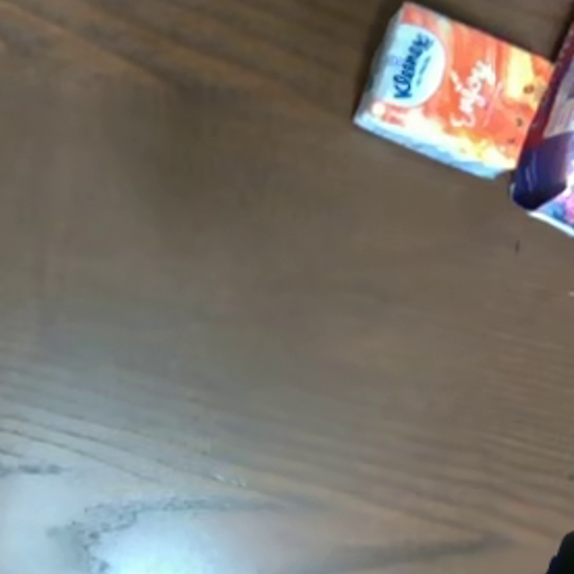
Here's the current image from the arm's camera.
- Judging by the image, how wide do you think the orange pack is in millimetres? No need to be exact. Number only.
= 73
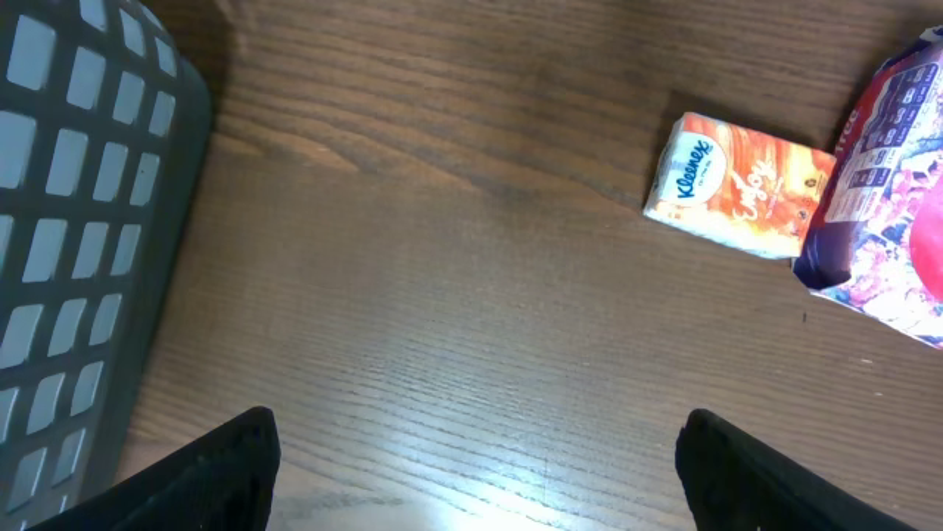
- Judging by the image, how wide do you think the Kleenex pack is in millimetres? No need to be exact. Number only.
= 75
